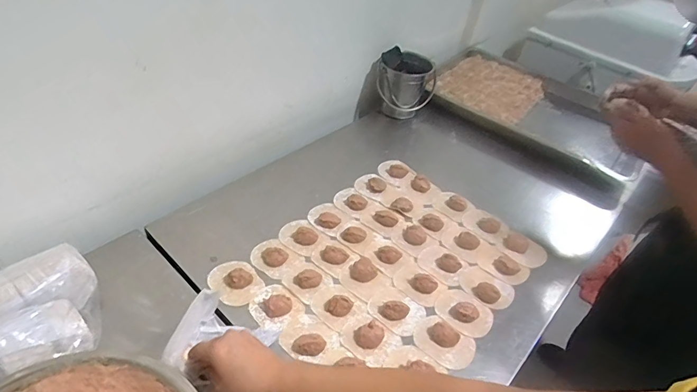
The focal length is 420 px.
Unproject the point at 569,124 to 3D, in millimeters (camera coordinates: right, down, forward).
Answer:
(638, -205, 1206)

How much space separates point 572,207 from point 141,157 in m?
0.908

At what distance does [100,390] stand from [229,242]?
32.3 cm

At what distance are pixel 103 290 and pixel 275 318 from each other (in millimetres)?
280

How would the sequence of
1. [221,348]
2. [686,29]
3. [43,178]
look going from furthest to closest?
[686,29]
[43,178]
[221,348]

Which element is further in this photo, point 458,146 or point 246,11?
point 458,146

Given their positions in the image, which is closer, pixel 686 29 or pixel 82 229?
pixel 82 229

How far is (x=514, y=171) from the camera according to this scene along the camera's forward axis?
1.014m

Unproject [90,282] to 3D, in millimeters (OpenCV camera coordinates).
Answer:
(-370, 125, 601)

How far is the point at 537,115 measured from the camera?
121.0 centimetres

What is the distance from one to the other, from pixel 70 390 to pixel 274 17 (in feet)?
2.262

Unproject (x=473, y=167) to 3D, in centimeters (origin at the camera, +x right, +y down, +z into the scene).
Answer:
(31.6, -7.3, 105.6)

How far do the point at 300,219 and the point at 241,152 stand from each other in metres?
0.208

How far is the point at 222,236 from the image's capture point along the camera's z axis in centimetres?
73.7

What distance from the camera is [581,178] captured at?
976 mm

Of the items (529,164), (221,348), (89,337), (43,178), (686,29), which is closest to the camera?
(221,348)

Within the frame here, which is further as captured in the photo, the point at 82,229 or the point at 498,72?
the point at 498,72

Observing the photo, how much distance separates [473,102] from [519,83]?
22.2 centimetres

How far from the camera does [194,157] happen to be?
831 mm

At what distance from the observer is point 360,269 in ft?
2.328

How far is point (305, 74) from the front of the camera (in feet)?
3.078

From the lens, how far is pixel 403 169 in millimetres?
918

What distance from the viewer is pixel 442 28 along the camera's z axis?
1.316 metres
